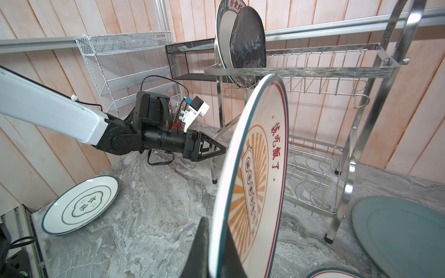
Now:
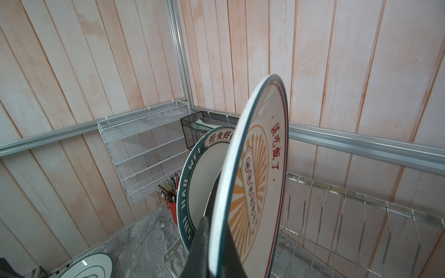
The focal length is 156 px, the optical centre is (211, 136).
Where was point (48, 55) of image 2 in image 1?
out of view
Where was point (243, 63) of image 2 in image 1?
out of view
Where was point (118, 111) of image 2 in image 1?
[94, 34]
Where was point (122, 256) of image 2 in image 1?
[122, 177]
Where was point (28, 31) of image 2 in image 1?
out of view
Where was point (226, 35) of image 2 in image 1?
out of view
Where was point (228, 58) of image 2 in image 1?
out of view
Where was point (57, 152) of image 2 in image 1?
[27, 69]
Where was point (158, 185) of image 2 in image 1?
hidden
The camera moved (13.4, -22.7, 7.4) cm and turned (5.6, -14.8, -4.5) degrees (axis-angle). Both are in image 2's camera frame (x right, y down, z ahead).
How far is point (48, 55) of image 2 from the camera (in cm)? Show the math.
Match in image 1: out of view, so can't triangulate
Depth ≈ 49.1 cm
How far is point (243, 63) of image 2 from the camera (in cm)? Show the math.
Match in image 1: out of view, so can't triangulate
Depth ≈ 50.1 cm
